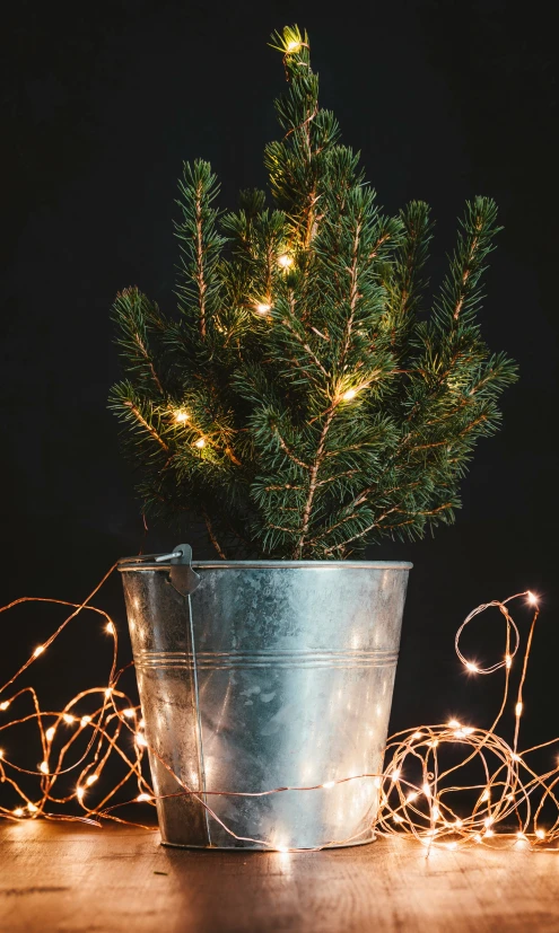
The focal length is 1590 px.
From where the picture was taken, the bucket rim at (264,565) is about 105 cm away.
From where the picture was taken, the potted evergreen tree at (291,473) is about 106 cm away.
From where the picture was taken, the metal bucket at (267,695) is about 105 cm away.
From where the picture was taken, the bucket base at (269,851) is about 105 cm away.
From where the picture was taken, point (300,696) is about 105 cm away.
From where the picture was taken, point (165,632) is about 107 cm away.
